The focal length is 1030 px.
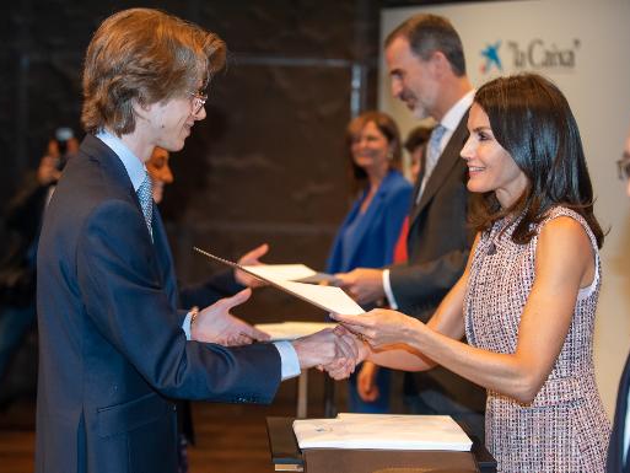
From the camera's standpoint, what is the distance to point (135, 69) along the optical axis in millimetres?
2267

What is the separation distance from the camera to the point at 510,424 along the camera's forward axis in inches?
97.4

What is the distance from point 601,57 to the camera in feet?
15.7

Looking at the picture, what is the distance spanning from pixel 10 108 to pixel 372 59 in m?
2.47

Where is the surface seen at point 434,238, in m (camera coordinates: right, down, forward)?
(0.39, 0.01, 3.38)

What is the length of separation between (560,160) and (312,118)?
456 cm

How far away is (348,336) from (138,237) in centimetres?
77

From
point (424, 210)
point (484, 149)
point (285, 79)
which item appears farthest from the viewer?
point (285, 79)

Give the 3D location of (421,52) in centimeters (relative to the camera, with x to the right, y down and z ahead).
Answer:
(40, -69, 383)

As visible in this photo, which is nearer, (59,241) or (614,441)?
(614,441)

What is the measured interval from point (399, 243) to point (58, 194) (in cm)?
285

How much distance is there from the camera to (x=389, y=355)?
9.61 ft

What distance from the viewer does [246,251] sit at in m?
6.95

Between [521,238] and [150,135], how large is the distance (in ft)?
2.94

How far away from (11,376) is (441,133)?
4410 millimetres

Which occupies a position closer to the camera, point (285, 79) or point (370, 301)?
point (370, 301)

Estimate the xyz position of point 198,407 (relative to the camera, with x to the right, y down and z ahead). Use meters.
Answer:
(-0.78, 1.14, 6.88)

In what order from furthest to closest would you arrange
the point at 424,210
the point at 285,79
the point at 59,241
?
the point at 285,79
the point at 424,210
the point at 59,241

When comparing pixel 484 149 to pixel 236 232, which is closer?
pixel 484 149

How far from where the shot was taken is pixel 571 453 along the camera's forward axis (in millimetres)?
2385

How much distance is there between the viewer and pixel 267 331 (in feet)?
12.4

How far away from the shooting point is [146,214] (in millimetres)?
2353

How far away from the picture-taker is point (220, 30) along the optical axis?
6.83 metres
